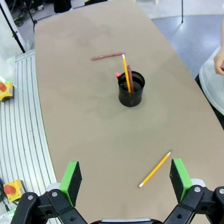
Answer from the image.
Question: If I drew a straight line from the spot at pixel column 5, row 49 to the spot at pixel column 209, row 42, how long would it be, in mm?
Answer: Straight line: 2420 millimetres.

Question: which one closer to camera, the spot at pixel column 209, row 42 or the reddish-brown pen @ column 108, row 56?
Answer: The reddish-brown pen @ column 108, row 56, I think.

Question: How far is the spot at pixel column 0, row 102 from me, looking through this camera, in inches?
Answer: Approximately 30.8 inches.

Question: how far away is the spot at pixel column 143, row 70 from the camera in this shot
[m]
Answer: Approximately 0.648 metres.

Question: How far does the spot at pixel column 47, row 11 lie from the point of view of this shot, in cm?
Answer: Around 241.1 centimetres.

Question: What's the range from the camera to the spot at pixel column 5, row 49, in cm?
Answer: Around 103.8 centimetres.

